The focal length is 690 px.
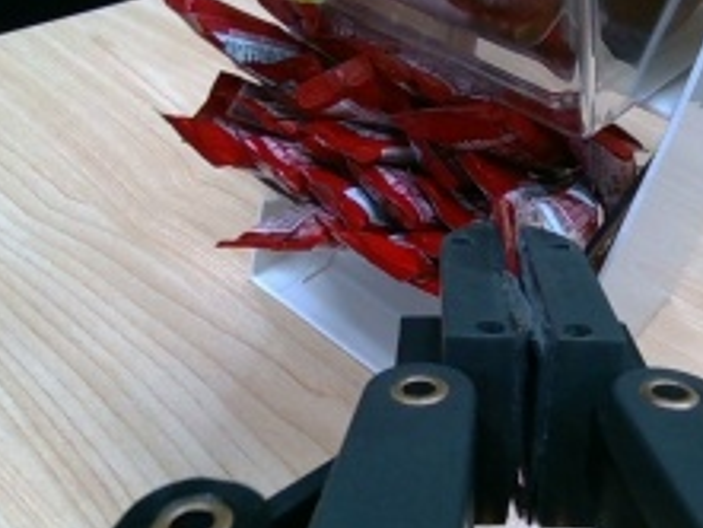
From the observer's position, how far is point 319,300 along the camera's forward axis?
0.944ft

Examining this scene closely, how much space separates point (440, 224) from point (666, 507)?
132 millimetres

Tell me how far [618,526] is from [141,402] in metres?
0.21

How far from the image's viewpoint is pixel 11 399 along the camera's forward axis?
25.5 cm

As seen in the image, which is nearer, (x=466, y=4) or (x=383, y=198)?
(x=466, y=4)

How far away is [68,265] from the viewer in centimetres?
30.5

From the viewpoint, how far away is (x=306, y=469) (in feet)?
0.76

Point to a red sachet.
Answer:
(548, 214)

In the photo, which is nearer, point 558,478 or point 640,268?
point 558,478

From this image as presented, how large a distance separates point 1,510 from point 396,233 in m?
0.15

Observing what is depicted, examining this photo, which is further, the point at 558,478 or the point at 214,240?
the point at 214,240

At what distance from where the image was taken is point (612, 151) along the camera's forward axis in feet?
0.58

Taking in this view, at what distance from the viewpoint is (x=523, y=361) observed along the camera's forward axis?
8.3 cm

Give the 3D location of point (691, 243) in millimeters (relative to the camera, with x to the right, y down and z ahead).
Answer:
(140, -9, 269)

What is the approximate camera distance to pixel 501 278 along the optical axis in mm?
96

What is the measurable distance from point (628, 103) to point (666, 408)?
0.10 meters

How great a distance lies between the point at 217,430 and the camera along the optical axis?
245 millimetres

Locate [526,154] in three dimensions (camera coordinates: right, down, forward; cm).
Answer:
(4.6, -2.9, 17.6)
